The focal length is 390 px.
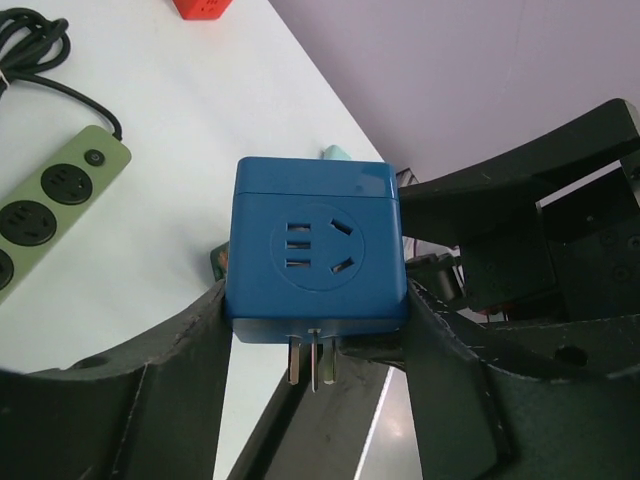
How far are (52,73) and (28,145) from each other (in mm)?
82

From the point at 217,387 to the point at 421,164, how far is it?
0.731m

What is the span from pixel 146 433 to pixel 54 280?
316 mm

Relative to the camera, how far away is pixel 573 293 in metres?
0.166

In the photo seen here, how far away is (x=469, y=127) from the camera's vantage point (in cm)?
69.8

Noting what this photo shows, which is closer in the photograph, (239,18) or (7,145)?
(7,145)

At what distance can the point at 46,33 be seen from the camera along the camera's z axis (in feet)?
1.159

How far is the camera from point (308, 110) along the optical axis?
0.631m

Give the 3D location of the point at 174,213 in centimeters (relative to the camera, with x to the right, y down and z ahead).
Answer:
(-15.9, -3.1, 41.5)

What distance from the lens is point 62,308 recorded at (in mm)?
320

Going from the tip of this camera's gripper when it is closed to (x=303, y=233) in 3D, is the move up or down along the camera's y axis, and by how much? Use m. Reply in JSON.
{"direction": "up", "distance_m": 0.021}

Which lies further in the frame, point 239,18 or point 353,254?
point 239,18

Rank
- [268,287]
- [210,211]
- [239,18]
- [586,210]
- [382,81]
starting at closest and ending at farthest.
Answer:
[268,287] < [586,210] < [210,211] < [239,18] < [382,81]

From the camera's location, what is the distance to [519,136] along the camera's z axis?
67.5cm

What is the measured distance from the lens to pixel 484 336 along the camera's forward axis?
90 mm

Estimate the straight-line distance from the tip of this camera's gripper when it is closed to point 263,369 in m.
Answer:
0.319

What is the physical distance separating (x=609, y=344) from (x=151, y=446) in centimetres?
14.1

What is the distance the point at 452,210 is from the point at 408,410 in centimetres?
47.6

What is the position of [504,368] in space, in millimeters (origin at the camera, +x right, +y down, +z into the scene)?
(32, 22, 68)

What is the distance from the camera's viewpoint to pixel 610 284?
155 millimetres

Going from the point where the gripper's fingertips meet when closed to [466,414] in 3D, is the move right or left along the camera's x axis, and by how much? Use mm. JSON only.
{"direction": "right", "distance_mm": 32}

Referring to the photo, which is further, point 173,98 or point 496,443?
point 173,98

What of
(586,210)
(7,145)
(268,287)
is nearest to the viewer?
(268,287)

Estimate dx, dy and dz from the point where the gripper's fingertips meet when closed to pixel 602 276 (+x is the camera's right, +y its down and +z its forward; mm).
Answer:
(116, -4, 9)

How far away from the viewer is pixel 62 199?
0.317m

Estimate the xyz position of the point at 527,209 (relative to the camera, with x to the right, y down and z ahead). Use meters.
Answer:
(0.098, -0.016, 0.187)

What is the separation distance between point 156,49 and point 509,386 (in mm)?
523
